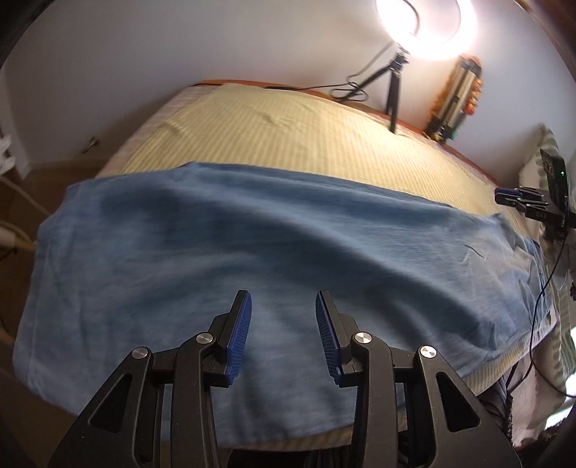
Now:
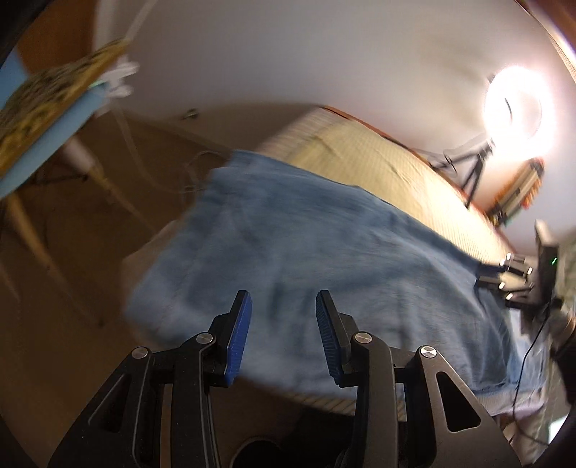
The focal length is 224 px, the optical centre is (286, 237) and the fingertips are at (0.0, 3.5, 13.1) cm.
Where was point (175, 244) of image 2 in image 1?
[26, 308]
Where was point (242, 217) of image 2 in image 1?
[53, 264]
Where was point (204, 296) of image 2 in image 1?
[42, 350]
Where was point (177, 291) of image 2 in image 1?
[30, 350]
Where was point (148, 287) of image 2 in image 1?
[17, 349]
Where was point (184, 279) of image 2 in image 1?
[32, 338]
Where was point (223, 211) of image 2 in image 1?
[45, 264]
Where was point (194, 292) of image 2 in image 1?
[37, 348]
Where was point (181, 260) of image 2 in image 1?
[29, 321]
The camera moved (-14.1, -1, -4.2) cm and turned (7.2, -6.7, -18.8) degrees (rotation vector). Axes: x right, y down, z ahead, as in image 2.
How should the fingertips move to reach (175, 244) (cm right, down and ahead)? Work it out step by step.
Same point in image 1: (26, 308)
Lens distortion: too large to triangulate
Depth ≈ 15.5 cm
Right of the camera ≈ -8.4 cm
Down from the camera ≈ 0.5 cm
From the fingertips = (right, down, depth) − fingertips = (-8.4, 0.5, 15.5) − (0.0, 3.5, 13.1) = (-8.4, -3.0, 2.4) cm
Between the fingers? no
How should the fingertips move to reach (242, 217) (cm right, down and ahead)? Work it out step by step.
Same point in image 1: (53, 264)
Lens distortion: too large to triangulate
Depth ≈ 18.4 cm
Right of the camera = (x − centre x) × depth ÷ focal length = (242 − 286) × 18.4 ÷ 224 = -3.6 cm
Down from the camera = (y − centre y) × depth ÷ focal length = (217 − 237) × 18.4 ÷ 224 = -1.6 cm
From the fingertips = (right, down, depth) − fingertips = (-3.6, -1.6, 18.4) − (0.0, 3.5, 13.1) = (-3.6, -5.1, 5.3) cm
Between the fingers? no
